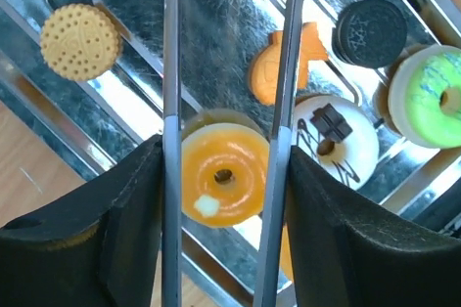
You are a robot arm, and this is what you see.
Which side of the yellow cookie seen at [81, 41] is the midpoint between the yellow cookie seen at [81, 41] and the orange donut seen at [225, 176], right or left?
A: left
B: right
B
Suppose a hand passes sideways just in front of the lens, blocking the yellow cookie seen at [81, 41] earlier than the orange donut seen at [225, 176]. From which side, right or left, did it enter?
A: left
B: right
A
